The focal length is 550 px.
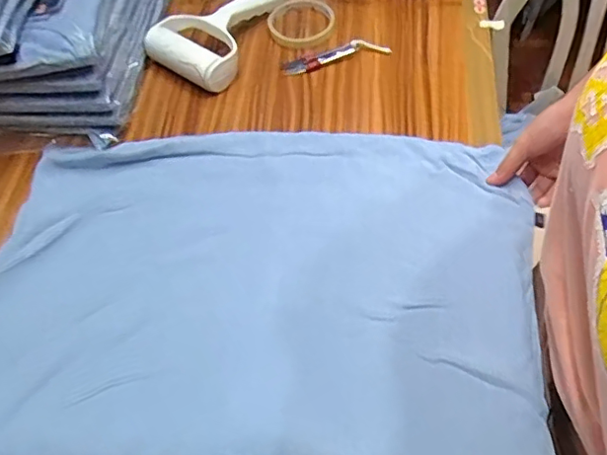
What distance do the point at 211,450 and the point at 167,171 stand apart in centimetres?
30.5

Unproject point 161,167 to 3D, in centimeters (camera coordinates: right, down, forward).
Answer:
(-15.1, -6.5, 62.2)

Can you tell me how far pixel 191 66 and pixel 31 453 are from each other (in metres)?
0.433

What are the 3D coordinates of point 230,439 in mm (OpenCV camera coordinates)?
(-57, 171, 449)

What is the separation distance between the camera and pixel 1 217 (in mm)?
615

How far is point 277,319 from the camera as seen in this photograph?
1.654ft

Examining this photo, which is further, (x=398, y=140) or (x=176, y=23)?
(x=176, y=23)

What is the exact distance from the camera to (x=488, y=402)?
44.1 centimetres

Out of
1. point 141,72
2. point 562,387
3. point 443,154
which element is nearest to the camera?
point 562,387

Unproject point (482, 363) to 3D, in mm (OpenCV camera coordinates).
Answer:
(155, 118, 460)

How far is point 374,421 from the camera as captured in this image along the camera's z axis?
444mm

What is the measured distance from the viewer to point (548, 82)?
113.1cm

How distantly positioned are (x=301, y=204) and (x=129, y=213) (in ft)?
0.584

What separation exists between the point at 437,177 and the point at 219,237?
0.768 ft

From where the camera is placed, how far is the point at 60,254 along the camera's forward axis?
56.4 cm

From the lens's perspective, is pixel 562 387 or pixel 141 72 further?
pixel 141 72

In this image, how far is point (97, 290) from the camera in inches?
21.49

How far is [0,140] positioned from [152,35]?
0.212 meters

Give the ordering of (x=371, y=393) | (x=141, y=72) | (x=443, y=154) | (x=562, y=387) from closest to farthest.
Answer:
(x=562, y=387), (x=371, y=393), (x=443, y=154), (x=141, y=72)

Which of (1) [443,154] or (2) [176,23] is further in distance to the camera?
(2) [176,23]

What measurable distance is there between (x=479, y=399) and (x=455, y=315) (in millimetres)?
77

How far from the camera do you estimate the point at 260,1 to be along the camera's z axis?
73.8 cm

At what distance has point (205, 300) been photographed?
527mm
